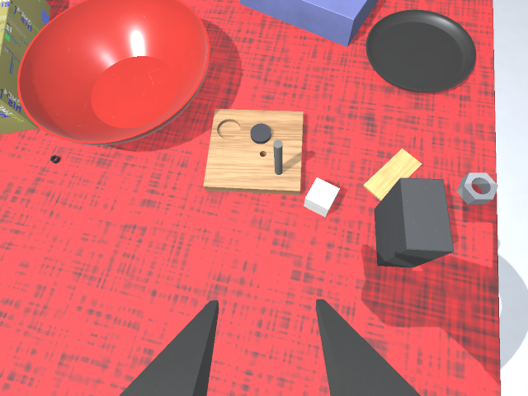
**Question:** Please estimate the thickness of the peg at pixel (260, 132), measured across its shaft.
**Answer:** ~0.026 meters

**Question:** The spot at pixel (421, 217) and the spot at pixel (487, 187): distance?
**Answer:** ~0.149 meters

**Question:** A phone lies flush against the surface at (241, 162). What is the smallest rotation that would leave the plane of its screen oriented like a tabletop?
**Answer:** ~0 deg

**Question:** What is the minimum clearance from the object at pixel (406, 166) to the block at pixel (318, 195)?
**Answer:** ~0.036 meters

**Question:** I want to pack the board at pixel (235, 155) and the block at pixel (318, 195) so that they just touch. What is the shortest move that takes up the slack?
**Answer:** ~0.011 meters

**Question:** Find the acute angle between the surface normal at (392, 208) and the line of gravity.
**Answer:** ~90 deg

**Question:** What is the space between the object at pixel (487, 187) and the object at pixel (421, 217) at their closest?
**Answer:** ~0.063 meters

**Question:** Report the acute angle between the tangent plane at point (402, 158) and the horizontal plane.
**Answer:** ~0 deg

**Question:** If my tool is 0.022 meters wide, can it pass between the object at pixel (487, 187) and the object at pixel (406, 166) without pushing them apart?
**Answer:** yes

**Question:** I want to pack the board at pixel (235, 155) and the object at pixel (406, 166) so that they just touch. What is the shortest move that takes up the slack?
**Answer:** ~0.074 meters

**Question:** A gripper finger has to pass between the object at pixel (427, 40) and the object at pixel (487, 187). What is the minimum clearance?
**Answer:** ~0.117 meters

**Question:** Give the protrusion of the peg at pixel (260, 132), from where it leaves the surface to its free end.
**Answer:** ~0.006 meters

